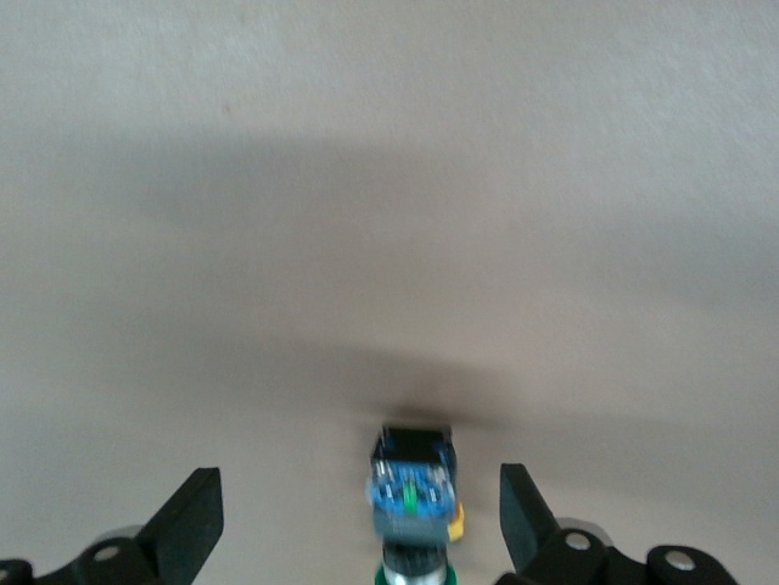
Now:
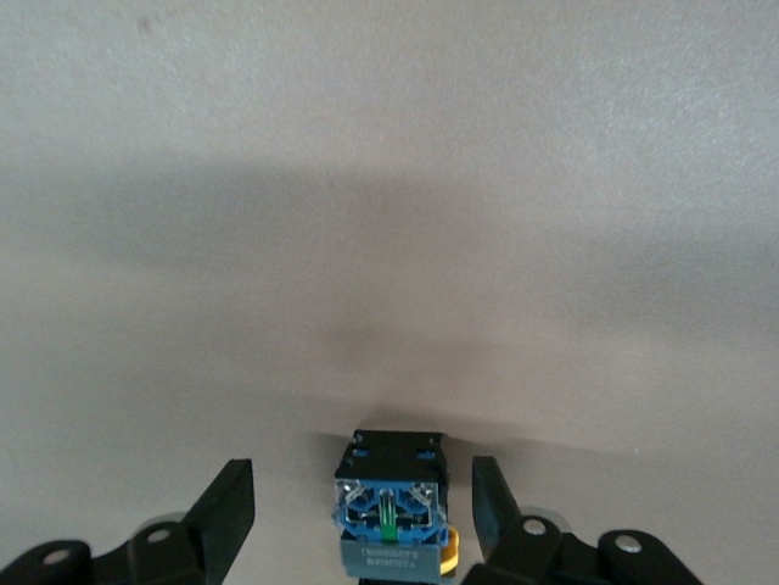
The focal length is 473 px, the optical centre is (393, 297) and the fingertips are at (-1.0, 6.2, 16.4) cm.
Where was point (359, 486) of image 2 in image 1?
[388, 470]
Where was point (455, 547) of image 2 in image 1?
[460, 515]
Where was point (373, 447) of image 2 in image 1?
[398, 439]
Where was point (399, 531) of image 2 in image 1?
[418, 506]
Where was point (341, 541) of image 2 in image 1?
[372, 512]
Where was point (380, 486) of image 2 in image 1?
[405, 470]
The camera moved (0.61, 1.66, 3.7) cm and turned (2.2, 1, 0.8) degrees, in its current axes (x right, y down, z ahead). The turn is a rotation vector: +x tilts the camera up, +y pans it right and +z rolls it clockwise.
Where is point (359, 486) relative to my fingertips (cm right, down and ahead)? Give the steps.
Same point in image 1: (388, 470)
Lens distortion: small
With the camera's turn undone = (388, 470) rotated by (-2.2, -1, -0.8) degrees = (382, 491)
Parallax in x = 382 - 359 = 23 px
Pixels from centre = 382 - 393 = -11 px
Depth = (focal length · move right - pixels from centre · move ahead) / parallax = (473 · 0.61 - (-11) · 3.7) / 23 = (288.53 - (-40.7)) / 23 = 329.23 / 23 = 14.3 cm
Right of the camera = (x - centre x) · depth / focal length = (359 - 393) · 14.3 / 473 = -1.0 cm
Down from the camera = (y - centre y) · depth / focal length = (486 - 297) · 14.3 / 473 = 5.7 cm
Offset = (right, down, depth) - fingertips = (-1.0, 5.7, 14.3) - (-1.0, 6.2, 16.4) = (0.0, -0.5, -2.1) cm
Between the fingers? yes
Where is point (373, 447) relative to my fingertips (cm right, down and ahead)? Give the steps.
Same point in image 1: (398, 439)
Lens distortion: small
With the camera's turn undone = (398, 439) rotated by (-2.2, -1, -0.8) degrees = (392, 459)
Parallax in x = 392 - 373 = 19 px
Pixels from centre = 392 - 393 = -1 px
Depth = (focal length · move right - pixels from centre · move ahead) / parallax = (473 · 0.61 - (-1) · 3.7) / 19 = (288.53 - (-3.7)) / 19 = 292.23 / 19 = 15.4 cm
Right of the camera = (x - centre x) · depth / focal length = (373 - 393) · 15.4 / 473 = -0.7 cm
Down from the camera = (y - centre y) · depth / focal length = (447 - 297) · 15.4 / 473 = 4.9 cm
Offset = (right, down, depth) - fingertips = (-0.7, 4.9, 15.4) - (-1.0, 6.2, 16.4) = (0.3, -1.3, -1.0) cm
Between the fingers? maybe
